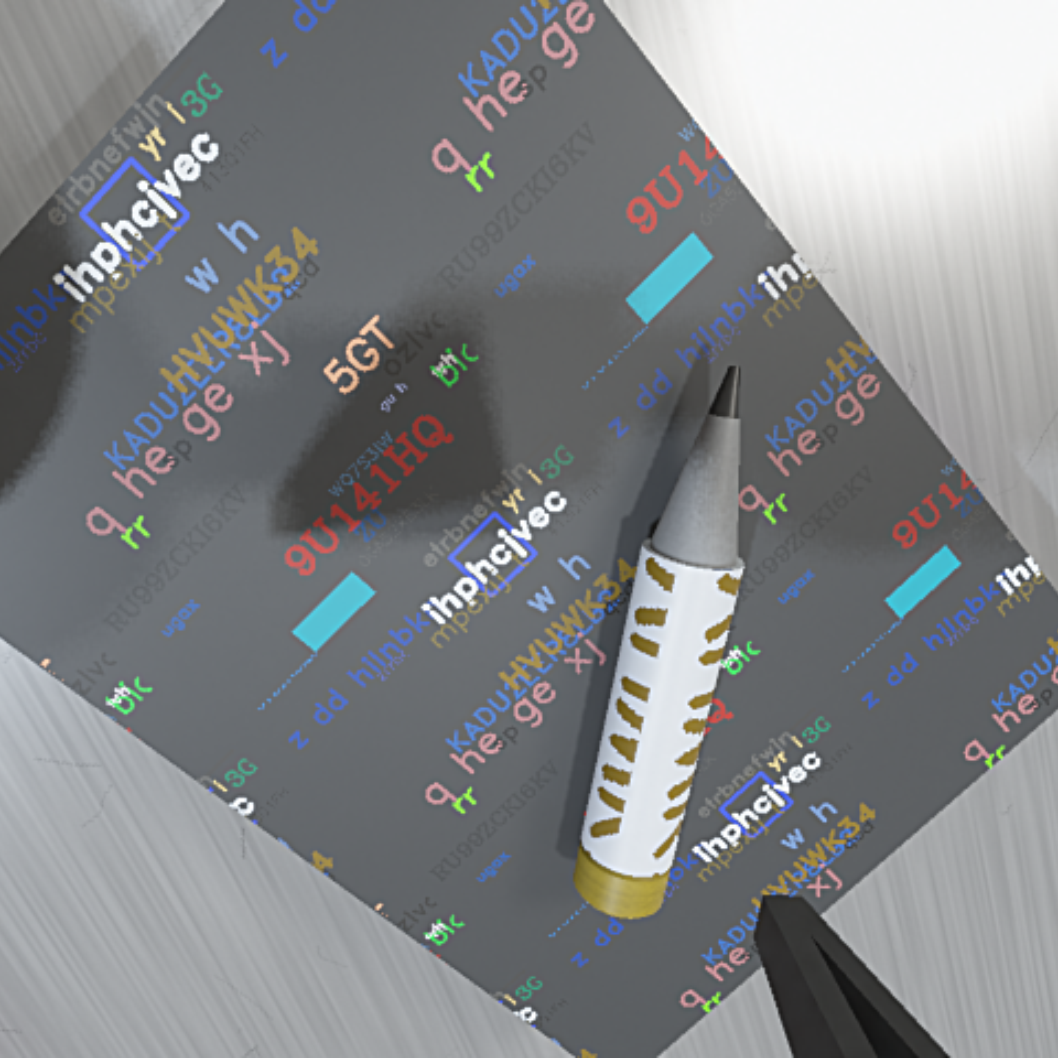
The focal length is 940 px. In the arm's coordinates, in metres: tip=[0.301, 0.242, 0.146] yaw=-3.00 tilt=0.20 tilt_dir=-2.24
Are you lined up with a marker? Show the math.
Marker: at (666, 675)
Going straight down, the gripper lands at: (311, 635)
Gap right in the picture ≈ 0.050 m
Gap up in the picture ≈ -0.003 m
Picture right, in the arm's axes = (cos(yaw), sin(yaw)) = (cos(-3.00), sin(-3.00)) = (-0.990, -0.141)
Picture up, in the arm's axes = (-sin(yaw), cos(yaw)) = (0.141, -0.990)
Move = gap right · picture right + gap up · picture up = 0.050 · (-0.990, -0.141) + (-0.003) · (0.141, -0.990) = (-0.050, -0.004) m
New position = tip + move = (0.301, 0.242) + (-0.050, -0.004) = (0.251, 0.238) m
Length of the move = √((-0.050)² + (-0.004)²) = 0.050 m
Lined up (within 0.02 m)? 0.050 ≥ 0.02, so no
